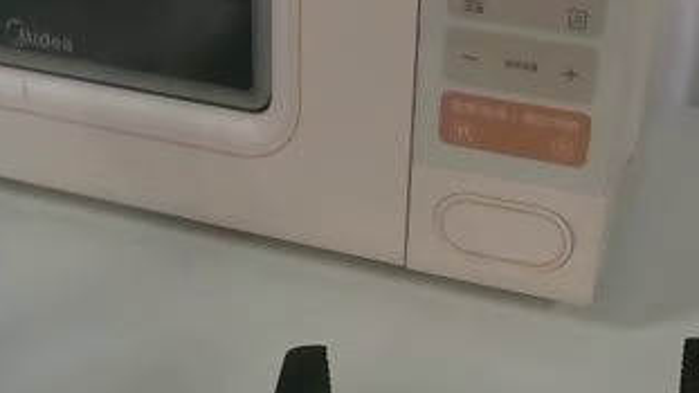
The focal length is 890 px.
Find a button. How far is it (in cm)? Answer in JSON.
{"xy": [513, 232], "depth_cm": 35.5}
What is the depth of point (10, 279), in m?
0.368
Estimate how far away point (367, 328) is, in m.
0.358
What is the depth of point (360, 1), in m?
0.336
